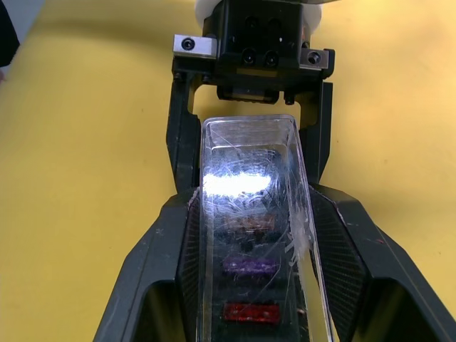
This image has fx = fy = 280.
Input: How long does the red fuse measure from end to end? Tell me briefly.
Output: The estimated length of the red fuse is 0.6 inches.
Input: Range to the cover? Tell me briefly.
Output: The range from the camera to the cover is 3.6 inches.
